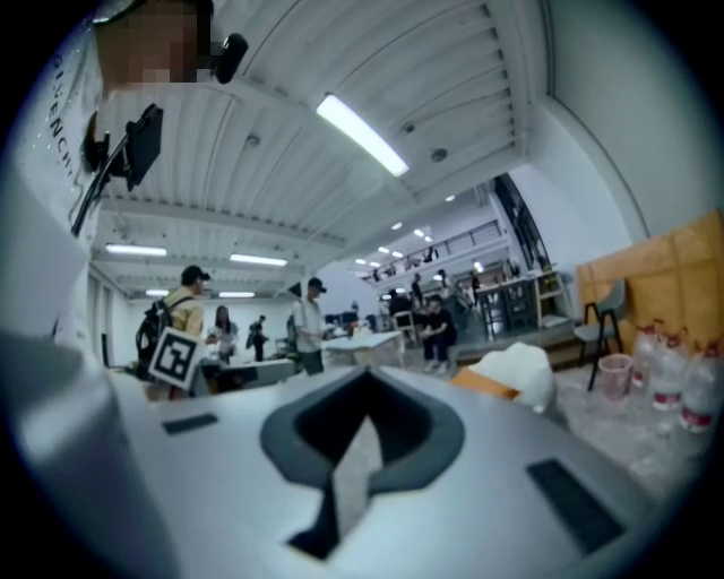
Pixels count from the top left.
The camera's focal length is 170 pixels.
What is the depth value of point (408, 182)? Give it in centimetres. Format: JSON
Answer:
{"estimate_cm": 237.6}
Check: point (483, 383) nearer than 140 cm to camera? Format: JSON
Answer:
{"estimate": true}
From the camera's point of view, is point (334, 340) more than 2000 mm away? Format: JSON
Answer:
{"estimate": true}
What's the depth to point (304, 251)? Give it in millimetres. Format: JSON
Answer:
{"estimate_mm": 4028}
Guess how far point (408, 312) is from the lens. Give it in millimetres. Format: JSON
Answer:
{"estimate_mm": 3121}
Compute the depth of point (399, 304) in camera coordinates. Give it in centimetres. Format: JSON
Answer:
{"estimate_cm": 329.8}
